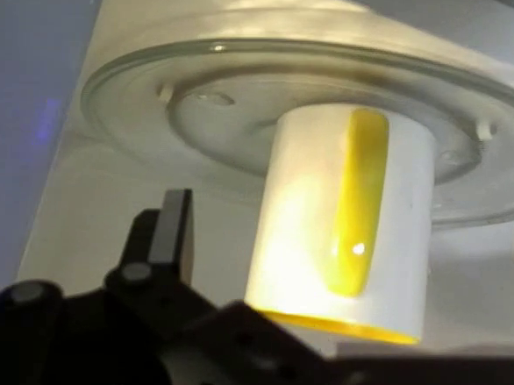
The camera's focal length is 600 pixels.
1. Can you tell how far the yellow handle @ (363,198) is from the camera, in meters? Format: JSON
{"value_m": 0.263}
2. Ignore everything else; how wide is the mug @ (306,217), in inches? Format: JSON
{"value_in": 3.1}
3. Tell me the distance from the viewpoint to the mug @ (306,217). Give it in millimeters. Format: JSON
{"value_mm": 266}
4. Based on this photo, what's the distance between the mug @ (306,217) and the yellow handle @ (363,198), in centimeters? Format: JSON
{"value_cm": 2.6}
